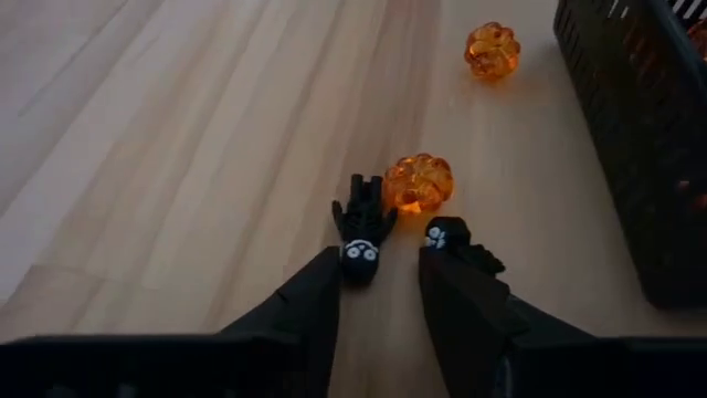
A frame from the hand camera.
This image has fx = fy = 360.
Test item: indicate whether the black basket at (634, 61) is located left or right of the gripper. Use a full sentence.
The black basket at (634, 61) is positioned to the gripper's right.
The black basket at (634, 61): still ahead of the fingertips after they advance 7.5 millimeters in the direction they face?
yes
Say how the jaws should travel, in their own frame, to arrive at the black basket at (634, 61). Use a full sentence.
The fingertips will meet the black basket at (634, 61) after a gripper-frame move of 74 millimeters right, 59 millimeters up and 18 millimeters forward.
